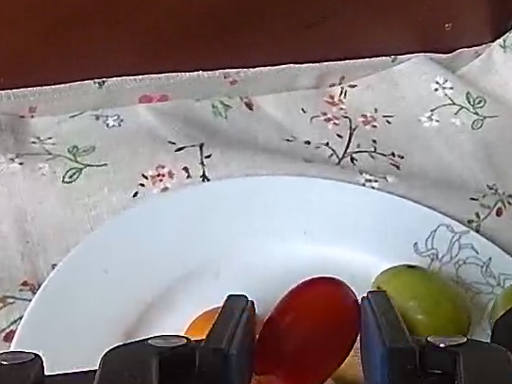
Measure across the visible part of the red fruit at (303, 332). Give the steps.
Actual size ≈ 1.9 cm
Edge pixels: (272, 308), (341, 362)
Size in the image = sqrt((341 - 272)^2 + (362 - 308)^2) = 88 px
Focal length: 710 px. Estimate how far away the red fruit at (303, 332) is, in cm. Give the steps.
Depth = focal length * actual size / size in the image = 710 * 1.9 / 88 = 15.3 cm
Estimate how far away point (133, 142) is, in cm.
27.4
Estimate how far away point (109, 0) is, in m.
0.27
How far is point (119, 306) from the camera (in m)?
0.22
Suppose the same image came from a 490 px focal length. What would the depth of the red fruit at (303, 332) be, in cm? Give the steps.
Depth = focal length * actual size / size in the image = 490 * 1.9 / 88 = 10.6 cm
